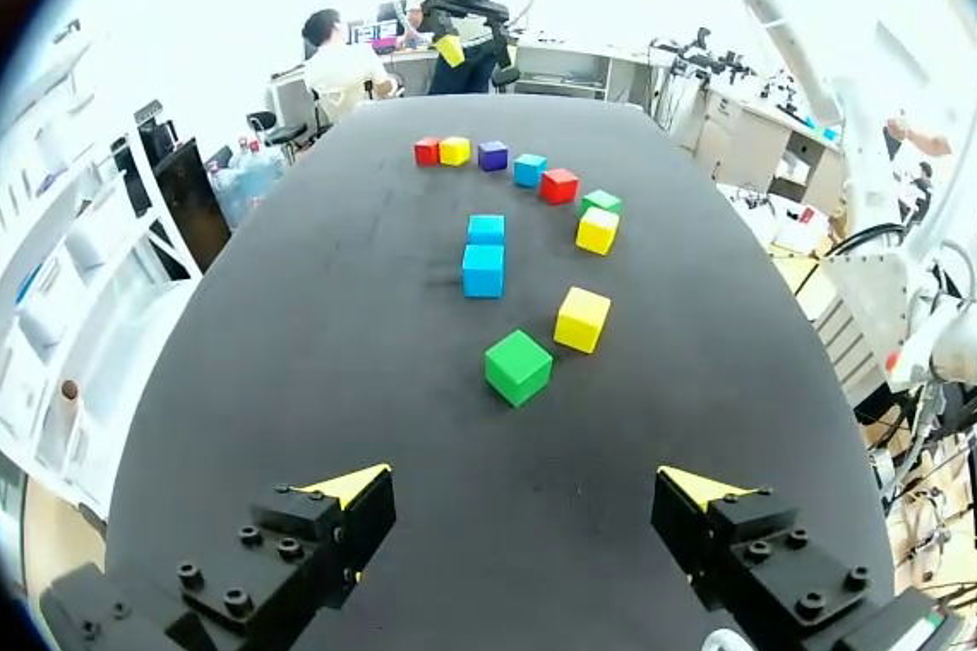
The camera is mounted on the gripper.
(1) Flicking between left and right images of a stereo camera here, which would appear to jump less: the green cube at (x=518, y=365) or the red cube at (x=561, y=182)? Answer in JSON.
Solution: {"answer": "the red cube"}
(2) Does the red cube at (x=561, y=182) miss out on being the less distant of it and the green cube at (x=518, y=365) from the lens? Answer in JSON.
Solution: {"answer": "yes"}
